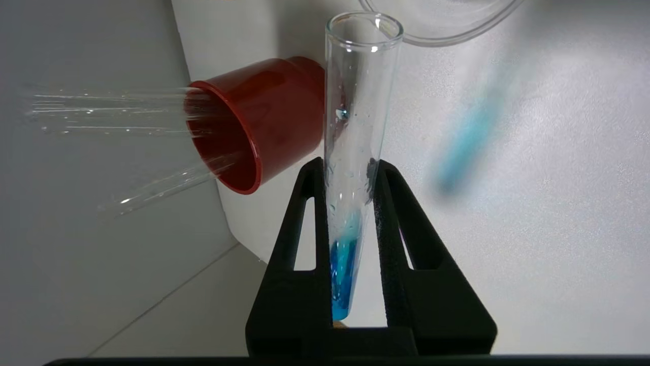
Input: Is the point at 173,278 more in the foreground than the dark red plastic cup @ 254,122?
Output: nope
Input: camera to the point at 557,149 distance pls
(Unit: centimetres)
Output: 17.1
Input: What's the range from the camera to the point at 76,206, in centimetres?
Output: 36.2
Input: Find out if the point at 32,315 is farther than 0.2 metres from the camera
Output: yep
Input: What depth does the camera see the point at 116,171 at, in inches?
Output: 15.0
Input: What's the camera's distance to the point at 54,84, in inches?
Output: 12.0
